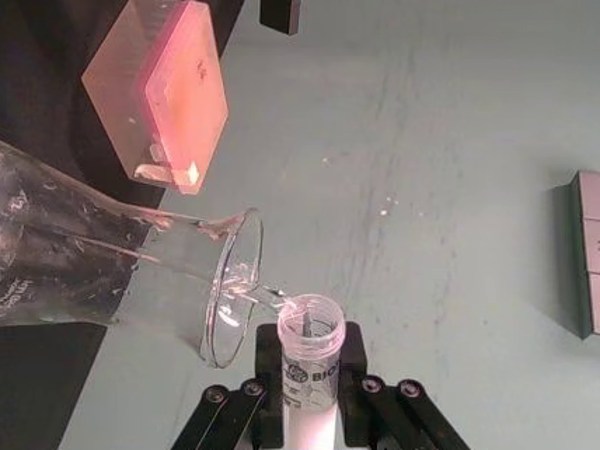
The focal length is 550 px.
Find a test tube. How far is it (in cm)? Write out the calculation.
Position in the image: (311, 320)
Endpoints: (283, 373), (338, 373)
Size in pixels = 338 - 283 = 55 px
Physical size ~ 1.5 cm
Depth = focal length * physical size / size in pixels = 550 * 1.5 / 55 = 15.0 cm
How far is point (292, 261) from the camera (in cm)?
81.0
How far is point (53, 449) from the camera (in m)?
0.369
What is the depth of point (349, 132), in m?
0.926
